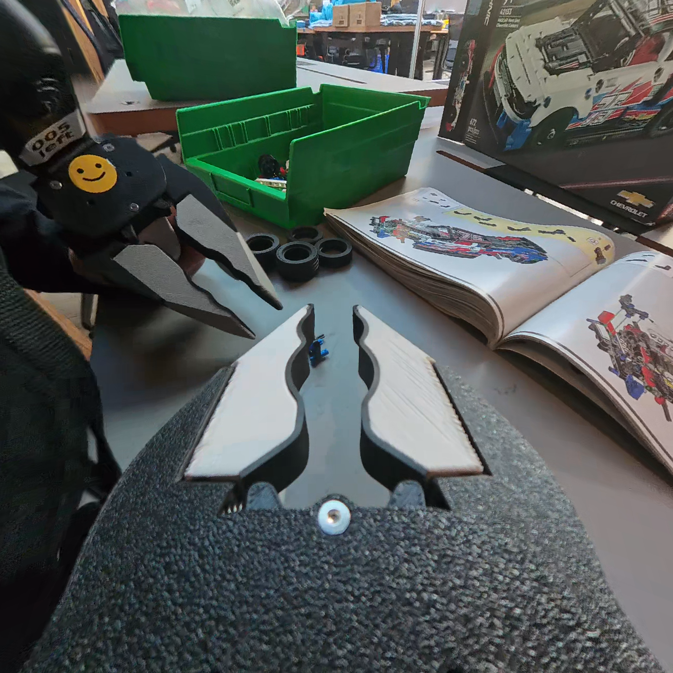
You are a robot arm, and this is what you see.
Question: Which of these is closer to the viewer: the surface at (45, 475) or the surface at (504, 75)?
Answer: the surface at (45, 475)

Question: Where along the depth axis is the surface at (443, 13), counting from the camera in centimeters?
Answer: 219.7 centimetres

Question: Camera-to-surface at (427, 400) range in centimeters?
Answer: 8.2 centimetres

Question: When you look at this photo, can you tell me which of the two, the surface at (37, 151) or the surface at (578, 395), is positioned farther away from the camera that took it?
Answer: the surface at (578, 395)

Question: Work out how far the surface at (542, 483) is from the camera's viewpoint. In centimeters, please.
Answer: 6.1 centimetres

